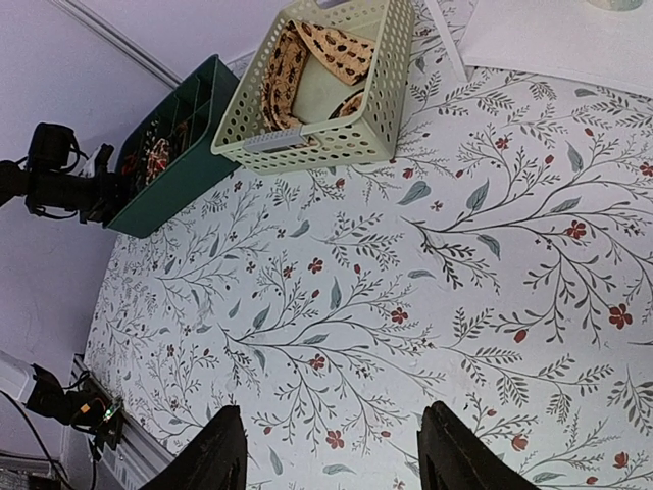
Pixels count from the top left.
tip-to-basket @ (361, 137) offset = Right: 3.0 centimetres, up: 4.3 centimetres and forward: 25.9 centimetres.
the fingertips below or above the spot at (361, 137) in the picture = Below.
